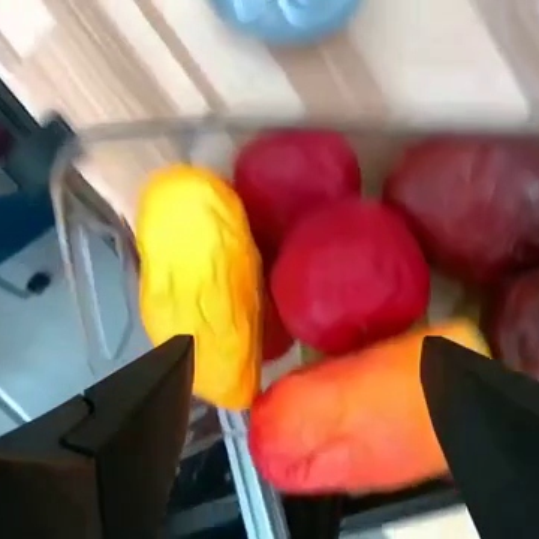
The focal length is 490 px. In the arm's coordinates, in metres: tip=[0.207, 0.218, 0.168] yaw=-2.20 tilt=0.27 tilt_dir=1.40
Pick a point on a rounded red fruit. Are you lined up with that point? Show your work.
Rounded red fruit: pixel (349, 276)
Going straight down, the gripper lands at: (351, 202)
Error right in the image ≈ 0.003 m
Error up in the image ≈ -0.020 m
Image right, in the arm's axes = (cos(yaw), sin(yaw)) = (cos(-2.20), sin(-2.20)) = (-0.589, -0.808)
Image up, in the arm's axes = (-sin(yaw), cos(yaw)) = (0.808, -0.589)
Move = error right * image right + error up * image up = 0.003 * (-0.589, -0.808) + (-0.020) * (0.808, -0.589) = (-0.018, 0.009) m
Goal = tip + move = (0.207, 0.218) + (-0.018, 0.009) = (0.189, 0.227) m
Length of the move = sqrt((-0.018)^2 + 0.009^2) = 0.02012 m
Lined up (within 0.02 m)? 0.02012 >= 0.02, so no
